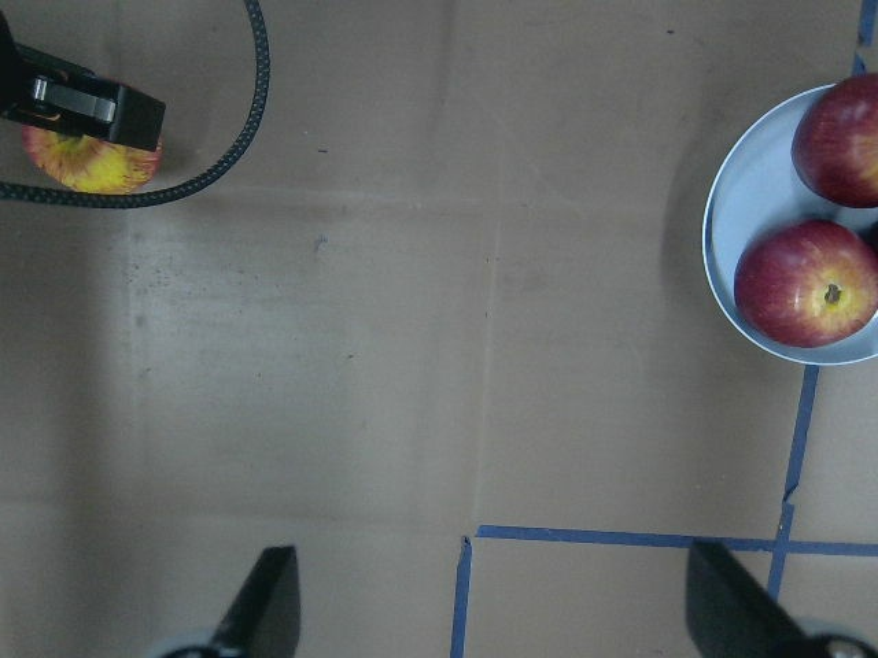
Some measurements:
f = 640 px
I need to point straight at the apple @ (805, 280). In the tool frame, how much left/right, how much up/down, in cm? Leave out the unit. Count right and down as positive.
[20.1, -6.5]
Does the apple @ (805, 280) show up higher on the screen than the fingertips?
yes
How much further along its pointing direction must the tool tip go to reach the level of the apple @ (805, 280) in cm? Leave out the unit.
22.4
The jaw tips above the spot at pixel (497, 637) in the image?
yes
